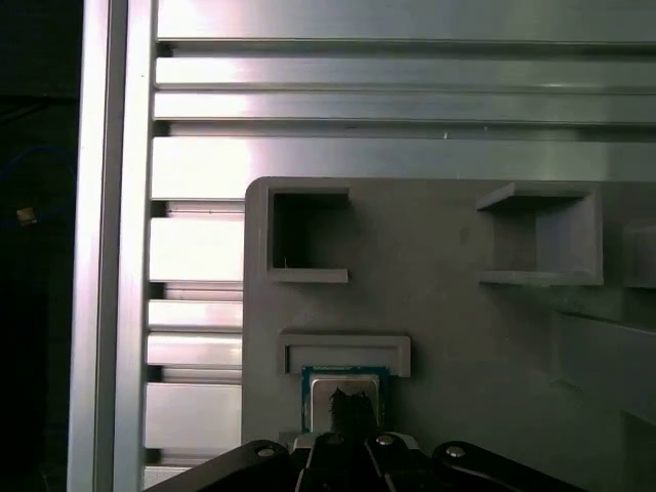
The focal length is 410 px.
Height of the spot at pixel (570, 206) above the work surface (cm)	3.5
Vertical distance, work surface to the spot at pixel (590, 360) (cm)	3.2
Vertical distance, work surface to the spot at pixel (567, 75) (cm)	0.0
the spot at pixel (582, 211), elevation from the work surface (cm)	4.2
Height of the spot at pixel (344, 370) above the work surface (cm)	1.8
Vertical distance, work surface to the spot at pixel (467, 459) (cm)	9.1
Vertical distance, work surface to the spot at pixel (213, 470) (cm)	9.9
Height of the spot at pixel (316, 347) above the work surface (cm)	1.6
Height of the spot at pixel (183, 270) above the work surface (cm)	0.0
